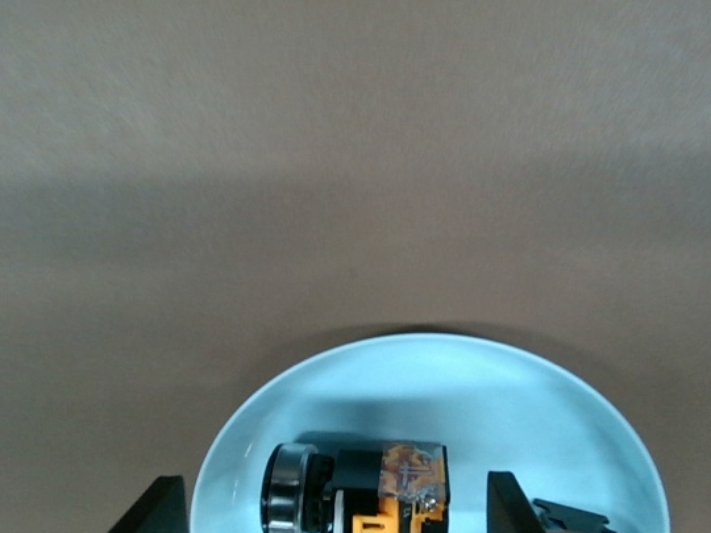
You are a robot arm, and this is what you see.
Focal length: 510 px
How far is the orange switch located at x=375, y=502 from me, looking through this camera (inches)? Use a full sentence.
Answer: From where the picture was taken, the orange switch located at x=375, y=502 is about 6.7 inches away.
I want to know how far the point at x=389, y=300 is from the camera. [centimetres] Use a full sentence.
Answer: Measured from the camera, the point at x=389, y=300 is 19.0 centimetres away.
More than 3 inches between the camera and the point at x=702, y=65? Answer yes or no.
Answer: Yes.
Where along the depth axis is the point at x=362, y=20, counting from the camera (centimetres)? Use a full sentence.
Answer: The distance from the camera to the point at x=362, y=20 is 17.1 centimetres.
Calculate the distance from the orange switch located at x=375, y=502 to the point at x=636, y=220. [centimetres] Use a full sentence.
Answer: distance from the orange switch located at x=375, y=502 to the point at x=636, y=220 is roughly 13.3 centimetres
